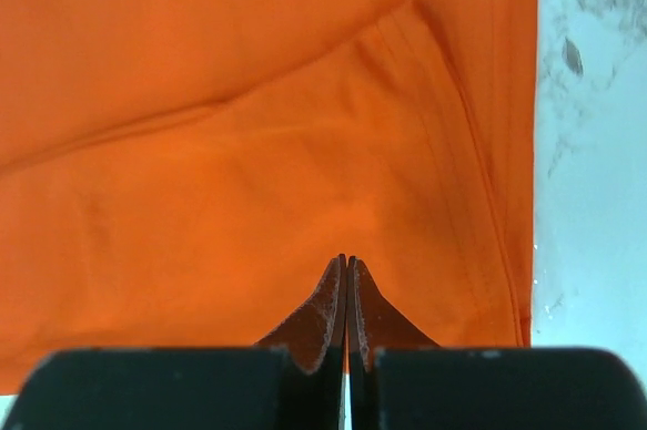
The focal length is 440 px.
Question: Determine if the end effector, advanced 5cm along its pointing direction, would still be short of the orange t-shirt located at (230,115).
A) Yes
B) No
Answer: A

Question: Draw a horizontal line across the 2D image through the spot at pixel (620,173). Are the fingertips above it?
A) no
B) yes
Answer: A

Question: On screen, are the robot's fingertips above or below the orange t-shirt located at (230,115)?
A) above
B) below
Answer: B

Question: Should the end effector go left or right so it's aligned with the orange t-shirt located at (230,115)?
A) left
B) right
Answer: A

